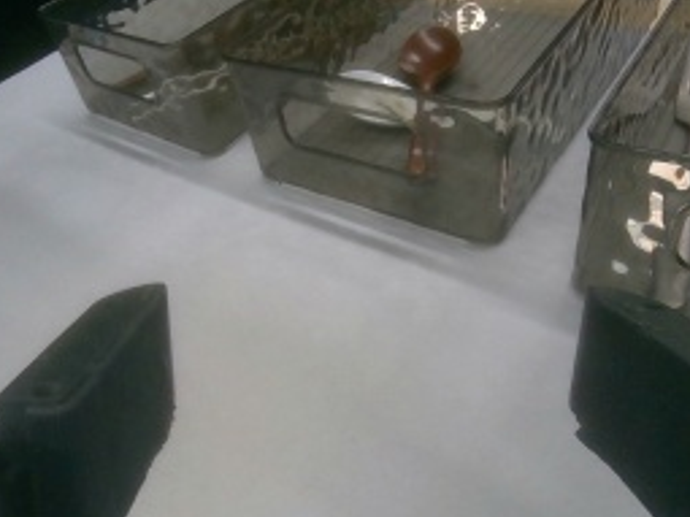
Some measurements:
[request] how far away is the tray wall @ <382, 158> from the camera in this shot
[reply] 28.1 cm, roughly.
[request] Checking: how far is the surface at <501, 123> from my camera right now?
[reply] Its depth is about 23.2 cm.
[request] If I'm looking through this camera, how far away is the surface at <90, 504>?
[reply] Maybe 6.5 cm.
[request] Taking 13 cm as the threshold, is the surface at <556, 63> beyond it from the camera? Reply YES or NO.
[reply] YES
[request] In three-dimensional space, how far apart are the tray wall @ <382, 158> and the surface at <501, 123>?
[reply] About 6.6 cm.
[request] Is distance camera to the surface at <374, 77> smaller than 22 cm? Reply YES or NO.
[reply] NO
